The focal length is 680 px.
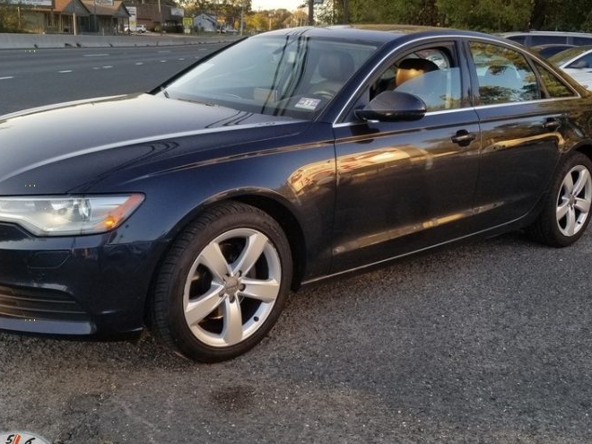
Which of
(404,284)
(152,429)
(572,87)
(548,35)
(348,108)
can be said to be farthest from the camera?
(548,35)

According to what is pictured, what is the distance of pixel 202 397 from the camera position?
9.26 ft

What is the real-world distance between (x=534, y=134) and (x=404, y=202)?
1305mm

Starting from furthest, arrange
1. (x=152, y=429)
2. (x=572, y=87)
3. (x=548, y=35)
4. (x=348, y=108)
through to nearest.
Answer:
(x=548, y=35) → (x=572, y=87) → (x=348, y=108) → (x=152, y=429)

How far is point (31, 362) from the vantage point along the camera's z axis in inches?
117

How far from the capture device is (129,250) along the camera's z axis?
2711mm

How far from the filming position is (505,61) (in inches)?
177

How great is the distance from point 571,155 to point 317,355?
8.77ft

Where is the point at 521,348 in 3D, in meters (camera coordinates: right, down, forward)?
(1.12, 0.63, 3.43)

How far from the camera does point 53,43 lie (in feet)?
134

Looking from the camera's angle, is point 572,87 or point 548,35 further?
point 548,35

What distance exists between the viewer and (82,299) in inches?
106

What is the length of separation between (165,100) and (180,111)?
1.34 feet

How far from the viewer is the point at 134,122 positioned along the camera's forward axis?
3364mm

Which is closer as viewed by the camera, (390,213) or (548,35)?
(390,213)

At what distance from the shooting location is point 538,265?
15.1ft

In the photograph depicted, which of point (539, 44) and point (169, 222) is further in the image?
point (539, 44)

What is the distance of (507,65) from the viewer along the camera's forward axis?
14.7ft

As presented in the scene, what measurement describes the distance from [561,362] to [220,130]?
1976 mm

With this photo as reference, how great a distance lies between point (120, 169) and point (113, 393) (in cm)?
93

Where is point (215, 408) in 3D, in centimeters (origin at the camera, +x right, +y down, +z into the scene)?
(-32, 75, 276)

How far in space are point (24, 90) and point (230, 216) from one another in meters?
11.3

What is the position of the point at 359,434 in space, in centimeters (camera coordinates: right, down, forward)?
(24, 82, 265)
